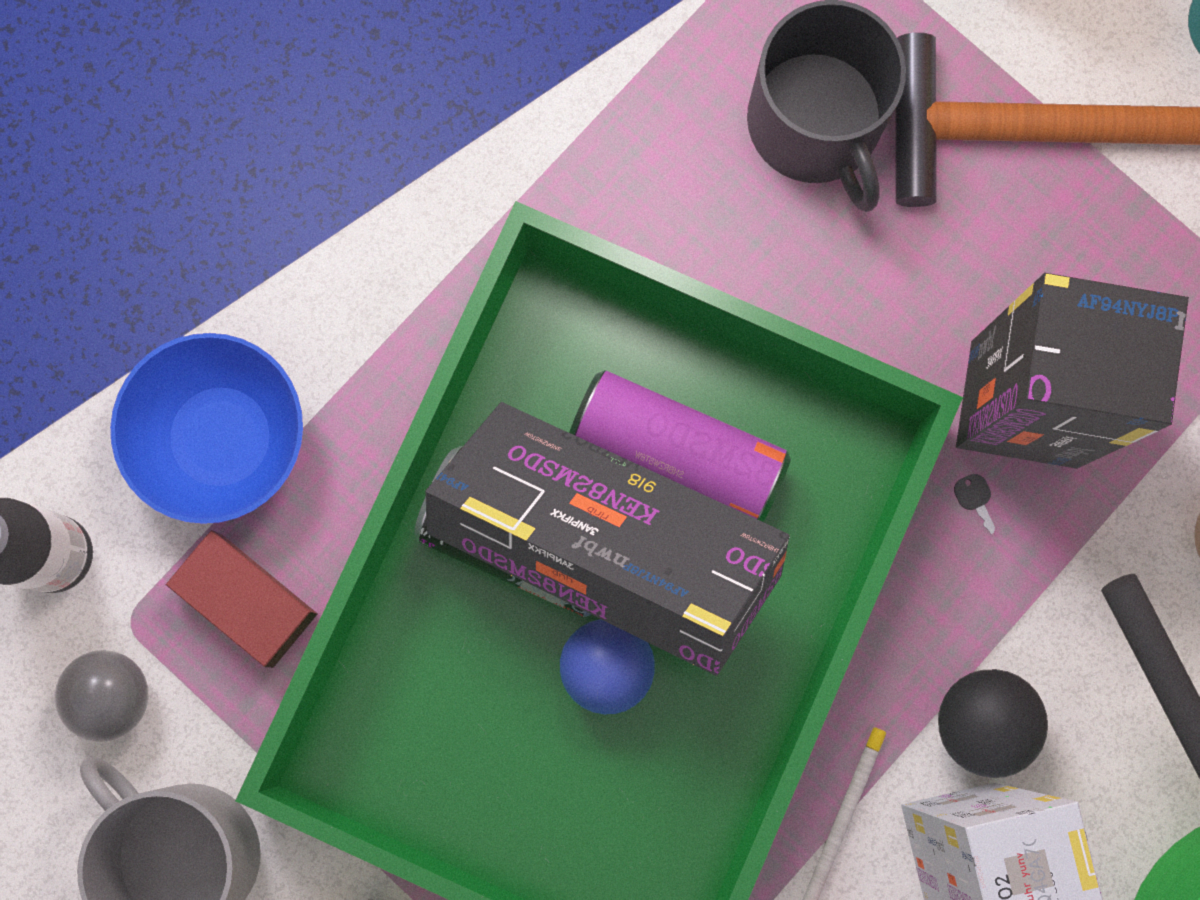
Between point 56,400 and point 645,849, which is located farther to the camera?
point 56,400

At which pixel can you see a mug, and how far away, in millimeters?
(827,94), 1216 millimeters

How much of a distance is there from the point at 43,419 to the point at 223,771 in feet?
2.882

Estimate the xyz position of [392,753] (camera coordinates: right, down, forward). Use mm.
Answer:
(-131, 192, 1160)

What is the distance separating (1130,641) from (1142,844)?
0.185 m

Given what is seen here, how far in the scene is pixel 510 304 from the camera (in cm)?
119.8

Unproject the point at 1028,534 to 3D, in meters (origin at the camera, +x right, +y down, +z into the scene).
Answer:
(0.276, 0.054, 1.182)

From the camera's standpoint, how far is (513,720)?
3.815ft

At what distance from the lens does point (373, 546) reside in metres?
1.109

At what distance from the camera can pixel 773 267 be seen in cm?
120.5

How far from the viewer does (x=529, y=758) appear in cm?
116.0

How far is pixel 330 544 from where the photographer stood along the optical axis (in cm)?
118.0

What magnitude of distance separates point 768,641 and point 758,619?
15 mm

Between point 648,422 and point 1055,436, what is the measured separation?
24.5 centimetres

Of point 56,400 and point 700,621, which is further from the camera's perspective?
point 56,400

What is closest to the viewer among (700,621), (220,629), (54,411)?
(700,621)

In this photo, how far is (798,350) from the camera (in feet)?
3.747

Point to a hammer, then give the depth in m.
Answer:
[1008,123], 1.193 m

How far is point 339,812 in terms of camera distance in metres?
1.155
